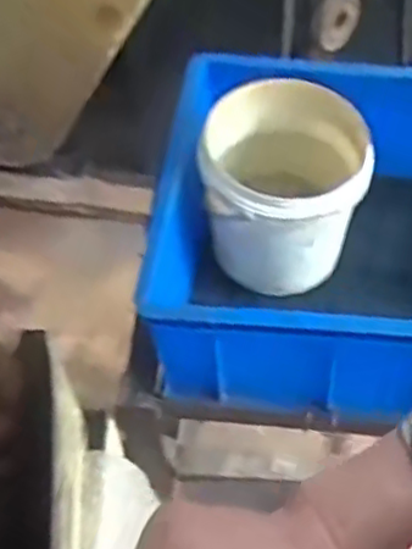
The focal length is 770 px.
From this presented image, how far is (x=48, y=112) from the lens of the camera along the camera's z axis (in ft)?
5.073

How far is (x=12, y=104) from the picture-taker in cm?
153.8

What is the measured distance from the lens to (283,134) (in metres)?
0.822

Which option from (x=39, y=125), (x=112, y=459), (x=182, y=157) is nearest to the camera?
(x=112, y=459)

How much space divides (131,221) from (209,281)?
979 mm

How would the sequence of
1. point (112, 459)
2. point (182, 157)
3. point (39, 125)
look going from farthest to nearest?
1. point (39, 125)
2. point (182, 157)
3. point (112, 459)

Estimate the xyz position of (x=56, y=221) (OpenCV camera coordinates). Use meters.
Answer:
(-0.339, -0.113, 1.840)

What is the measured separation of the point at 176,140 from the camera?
0.821 m

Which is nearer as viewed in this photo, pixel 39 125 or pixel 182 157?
pixel 182 157

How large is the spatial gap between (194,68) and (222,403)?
1.189 feet

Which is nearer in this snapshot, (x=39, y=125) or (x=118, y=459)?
(x=118, y=459)

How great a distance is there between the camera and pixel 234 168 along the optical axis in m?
0.874

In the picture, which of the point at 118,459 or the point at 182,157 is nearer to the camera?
the point at 118,459

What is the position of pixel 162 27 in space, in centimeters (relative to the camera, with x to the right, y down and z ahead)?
(-6.9, -40.5, 139.3)

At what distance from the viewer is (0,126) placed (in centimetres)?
160.4

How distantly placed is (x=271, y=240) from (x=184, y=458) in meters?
0.554

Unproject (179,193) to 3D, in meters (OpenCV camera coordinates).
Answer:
(-0.024, -0.073, 0.753)

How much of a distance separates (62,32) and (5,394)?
0.929 m

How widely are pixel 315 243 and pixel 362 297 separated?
0.411ft

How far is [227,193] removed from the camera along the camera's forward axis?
722 millimetres

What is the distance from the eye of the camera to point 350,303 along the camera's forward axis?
2.803 feet

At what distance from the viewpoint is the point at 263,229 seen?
2.445 feet

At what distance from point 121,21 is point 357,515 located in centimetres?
112.9
